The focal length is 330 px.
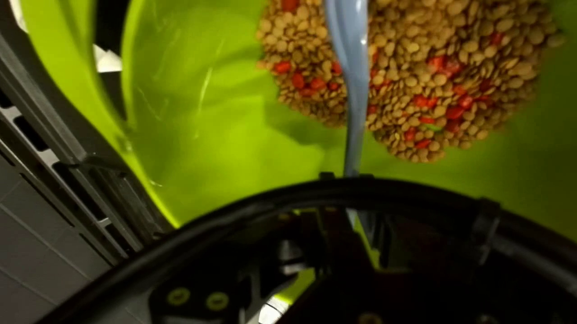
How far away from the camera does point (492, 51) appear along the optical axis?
0.460ft

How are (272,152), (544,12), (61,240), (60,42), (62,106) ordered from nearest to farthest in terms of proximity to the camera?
(60,42), (544,12), (272,152), (62,106), (61,240)

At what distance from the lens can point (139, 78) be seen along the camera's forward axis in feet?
0.38

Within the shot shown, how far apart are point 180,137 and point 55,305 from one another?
46.4 cm

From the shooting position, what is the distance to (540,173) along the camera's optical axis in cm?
15.7

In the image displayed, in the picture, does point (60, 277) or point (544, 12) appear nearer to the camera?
point (544, 12)

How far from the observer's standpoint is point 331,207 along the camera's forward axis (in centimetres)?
12.2

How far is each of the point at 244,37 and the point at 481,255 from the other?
0.13 metres

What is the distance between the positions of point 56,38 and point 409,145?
0.16 meters

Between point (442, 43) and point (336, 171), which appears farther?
point (336, 171)

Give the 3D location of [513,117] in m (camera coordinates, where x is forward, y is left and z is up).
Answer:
(0.158, -0.107, 0.021)

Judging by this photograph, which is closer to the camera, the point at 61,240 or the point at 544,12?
the point at 544,12

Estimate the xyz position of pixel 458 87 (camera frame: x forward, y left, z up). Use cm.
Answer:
(15.8, -8.1, 3.6)

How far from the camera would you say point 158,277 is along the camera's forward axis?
0.11 meters

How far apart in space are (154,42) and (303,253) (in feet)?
0.30

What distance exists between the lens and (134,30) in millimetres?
103

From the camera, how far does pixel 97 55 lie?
20.8cm

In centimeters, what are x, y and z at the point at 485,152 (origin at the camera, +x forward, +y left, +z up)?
(17.2, -10.2, 0.5)

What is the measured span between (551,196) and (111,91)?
277 mm

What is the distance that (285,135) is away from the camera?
0.625 ft

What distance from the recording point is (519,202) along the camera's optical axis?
163 mm

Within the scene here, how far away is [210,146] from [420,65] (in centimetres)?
10.8

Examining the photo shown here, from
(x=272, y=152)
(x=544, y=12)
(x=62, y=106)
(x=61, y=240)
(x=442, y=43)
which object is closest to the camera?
(x=544, y=12)
